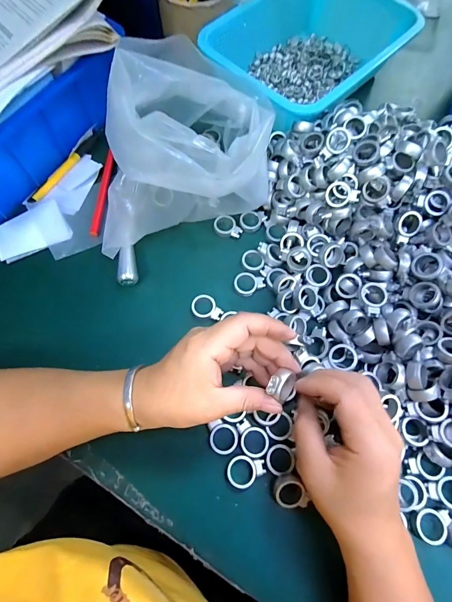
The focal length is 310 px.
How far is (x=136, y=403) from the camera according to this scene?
0.234 m

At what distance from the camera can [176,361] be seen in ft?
0.732

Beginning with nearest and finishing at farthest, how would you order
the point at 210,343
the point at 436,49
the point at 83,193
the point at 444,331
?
1. the point at 210,343
2. the point at 444,331
3. the point at 83,193
4. the point at 436,49

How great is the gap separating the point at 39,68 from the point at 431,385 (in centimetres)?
47.9

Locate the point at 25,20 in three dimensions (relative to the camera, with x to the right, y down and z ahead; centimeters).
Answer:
(-19.8, -27.7, 30.8)

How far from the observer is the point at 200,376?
0.221 meters

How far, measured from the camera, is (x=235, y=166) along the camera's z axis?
0.871 feet

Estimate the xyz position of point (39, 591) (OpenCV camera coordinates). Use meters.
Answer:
(-0.099, 0.154, 0.166)

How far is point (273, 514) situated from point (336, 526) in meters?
0.080

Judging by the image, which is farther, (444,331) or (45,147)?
(45,147)

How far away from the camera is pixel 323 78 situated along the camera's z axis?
452 mm

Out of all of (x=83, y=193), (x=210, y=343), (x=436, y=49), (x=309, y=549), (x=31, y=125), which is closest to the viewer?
(x=210, y=343)

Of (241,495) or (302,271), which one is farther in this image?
(302,271)

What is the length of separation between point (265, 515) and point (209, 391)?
0.138 metres

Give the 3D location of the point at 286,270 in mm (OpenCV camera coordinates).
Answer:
(68, -35, 352)

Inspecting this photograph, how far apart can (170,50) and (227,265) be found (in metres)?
0.216

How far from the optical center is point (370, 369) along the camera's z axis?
309 millimetres

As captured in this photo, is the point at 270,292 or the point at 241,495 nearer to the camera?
the point at 241,495

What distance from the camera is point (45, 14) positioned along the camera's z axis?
0.304 meters

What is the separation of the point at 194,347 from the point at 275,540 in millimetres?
191

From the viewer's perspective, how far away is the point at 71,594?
0.181 meters

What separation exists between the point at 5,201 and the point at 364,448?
431 millimetres

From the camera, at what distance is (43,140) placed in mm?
357
